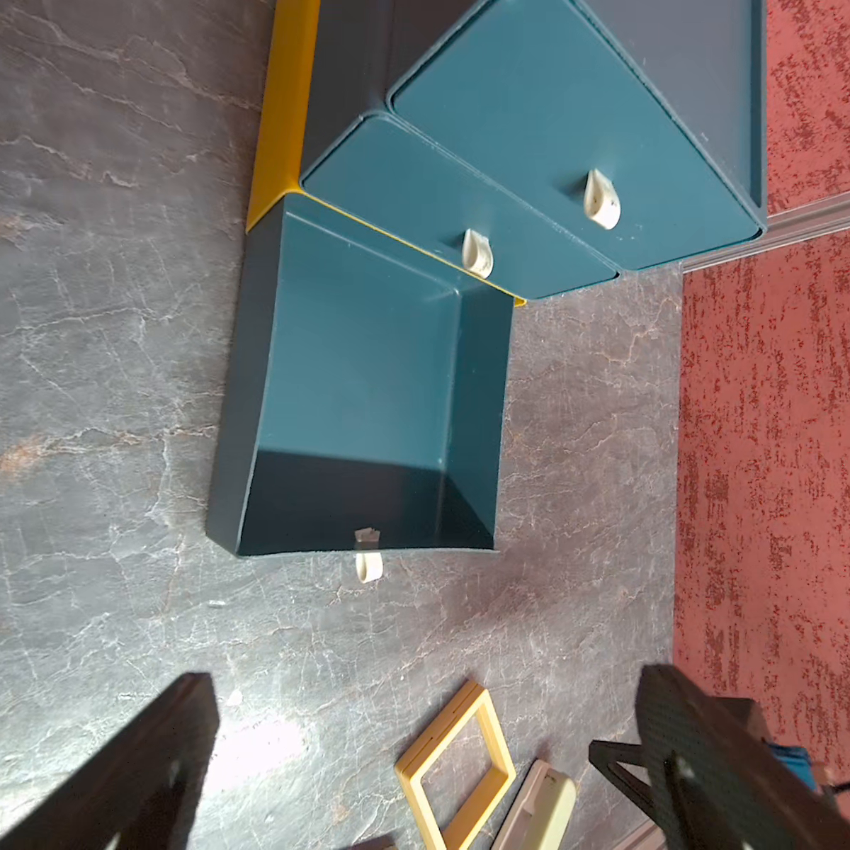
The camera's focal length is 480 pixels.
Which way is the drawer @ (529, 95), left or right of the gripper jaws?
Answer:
Right, no doubt.
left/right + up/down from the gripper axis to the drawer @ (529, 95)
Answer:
Move the gripper 36 mm right and 108 mm up.
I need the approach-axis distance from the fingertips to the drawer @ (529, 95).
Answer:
Approx. 135 mm.
